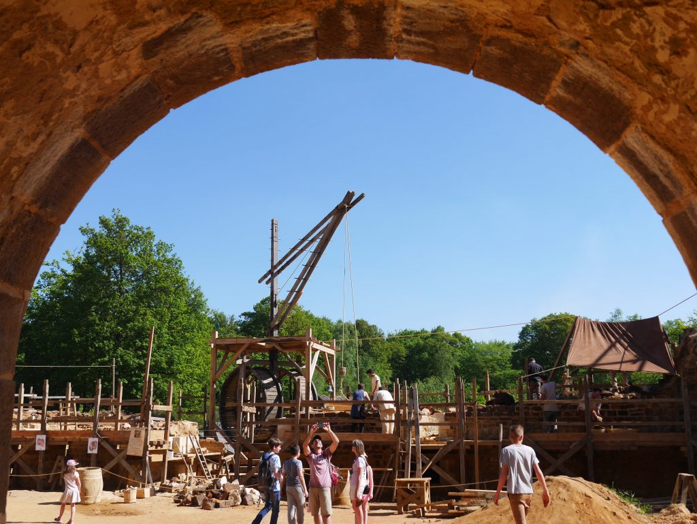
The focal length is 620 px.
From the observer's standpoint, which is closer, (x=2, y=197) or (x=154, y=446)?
(x=2, y=197)

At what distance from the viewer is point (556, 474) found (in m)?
15.4

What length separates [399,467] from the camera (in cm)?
1502

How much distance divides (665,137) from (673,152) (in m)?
0.07

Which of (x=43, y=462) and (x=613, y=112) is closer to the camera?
(x=613, y=112)

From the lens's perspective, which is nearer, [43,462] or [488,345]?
[43,462]

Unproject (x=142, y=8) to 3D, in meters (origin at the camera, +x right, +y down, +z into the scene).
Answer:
(-0.87, -1.07, 2.64)

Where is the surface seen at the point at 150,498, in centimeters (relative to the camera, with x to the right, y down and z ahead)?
(-504, 600, 1580)

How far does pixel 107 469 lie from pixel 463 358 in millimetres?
53220

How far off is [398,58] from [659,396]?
14853mm

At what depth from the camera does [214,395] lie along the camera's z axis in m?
18.3

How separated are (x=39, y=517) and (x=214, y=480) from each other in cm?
423

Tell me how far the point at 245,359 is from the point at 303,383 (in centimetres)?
249

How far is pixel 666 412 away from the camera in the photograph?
1448 cm

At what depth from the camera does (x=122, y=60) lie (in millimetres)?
2830

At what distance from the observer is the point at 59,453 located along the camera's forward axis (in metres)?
18.8

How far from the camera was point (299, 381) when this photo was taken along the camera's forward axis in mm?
15844

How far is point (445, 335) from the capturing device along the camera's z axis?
70.3 metres

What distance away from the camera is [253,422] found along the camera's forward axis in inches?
652

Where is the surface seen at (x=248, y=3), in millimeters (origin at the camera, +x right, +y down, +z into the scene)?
(-440, -1139, 2748)

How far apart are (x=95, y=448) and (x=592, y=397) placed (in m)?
13.1

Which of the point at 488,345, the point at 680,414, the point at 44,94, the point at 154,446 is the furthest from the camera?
the point at 488,345

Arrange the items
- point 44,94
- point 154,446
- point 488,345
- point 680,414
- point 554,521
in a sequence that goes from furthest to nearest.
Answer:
1. point 488,345
2. point 154,446
3. point 680,414
4. point 554,521
5. point 44,94
